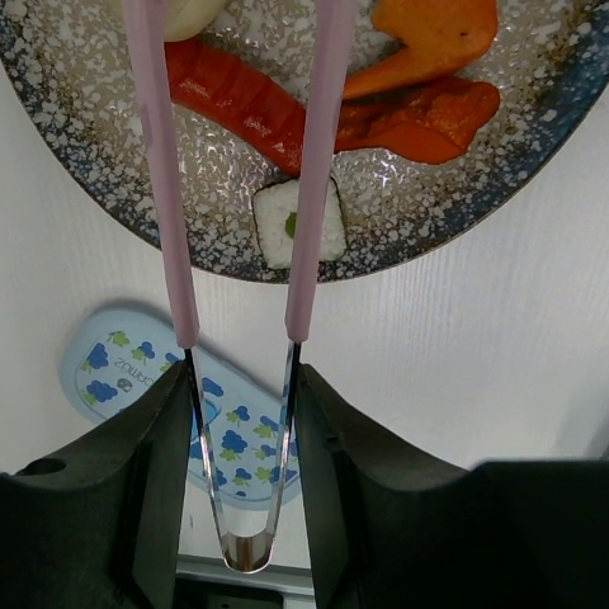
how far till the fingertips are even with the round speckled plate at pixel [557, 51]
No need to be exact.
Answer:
That'd be 13 centimetres.
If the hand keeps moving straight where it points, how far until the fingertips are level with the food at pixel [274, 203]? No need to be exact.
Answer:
The food at pixel [274, 203]: 11 centimetres.
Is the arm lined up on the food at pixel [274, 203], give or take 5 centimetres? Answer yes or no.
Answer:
Yes
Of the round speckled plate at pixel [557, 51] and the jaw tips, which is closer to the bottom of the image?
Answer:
The jaw tips are nearer the bottom of the image than the round speckled plate at pixel [557, 51].
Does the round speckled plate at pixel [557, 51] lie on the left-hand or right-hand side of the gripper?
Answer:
Pretty sure it's right.
